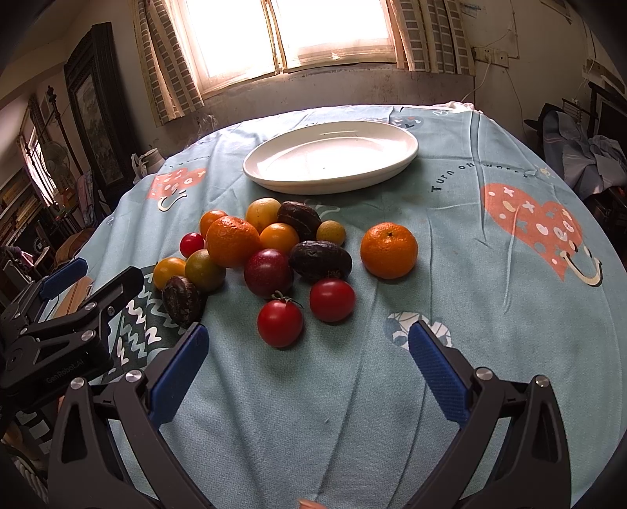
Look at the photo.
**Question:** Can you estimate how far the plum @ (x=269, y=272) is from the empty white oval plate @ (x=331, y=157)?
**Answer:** 0.249 m

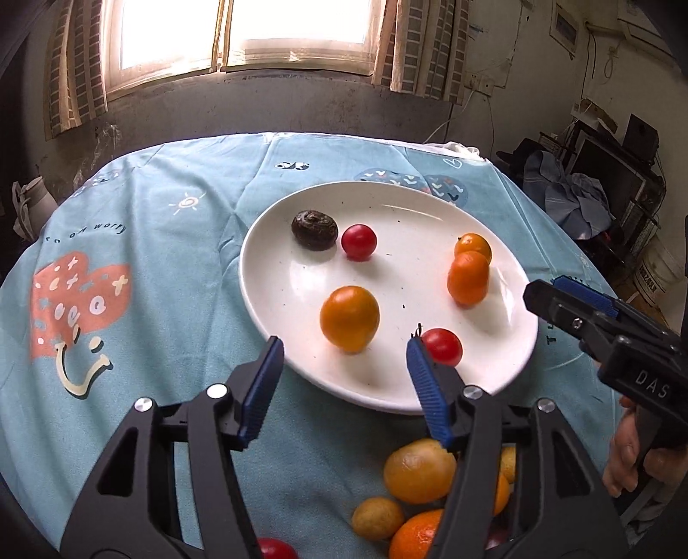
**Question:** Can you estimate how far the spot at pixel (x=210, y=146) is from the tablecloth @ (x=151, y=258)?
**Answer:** 0.332 m

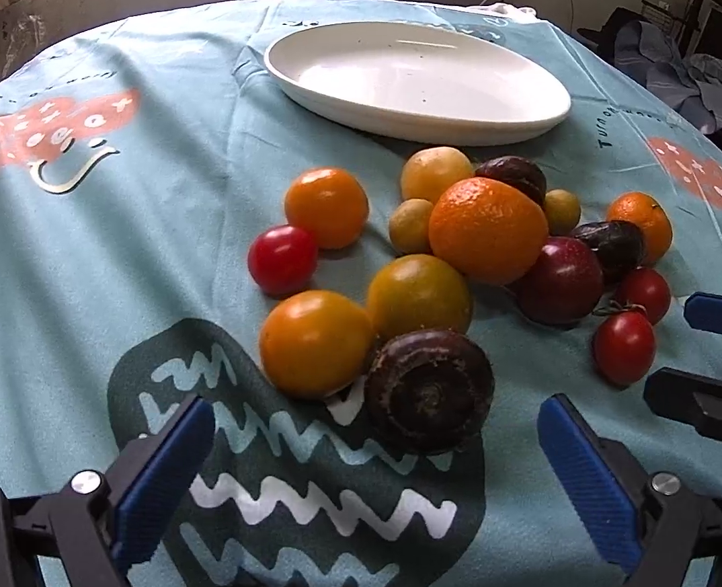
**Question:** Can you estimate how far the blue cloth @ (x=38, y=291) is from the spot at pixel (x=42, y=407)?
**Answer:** 0.063 m

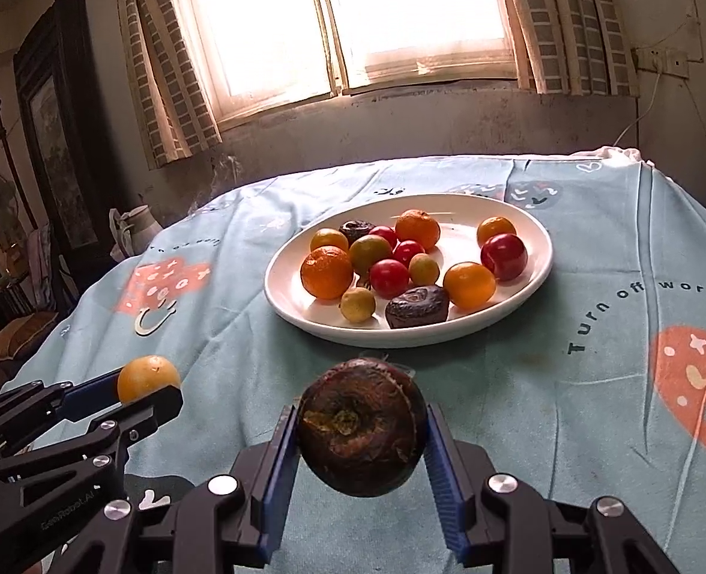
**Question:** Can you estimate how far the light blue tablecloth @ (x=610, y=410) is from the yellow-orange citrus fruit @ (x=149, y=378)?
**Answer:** 0.253 m

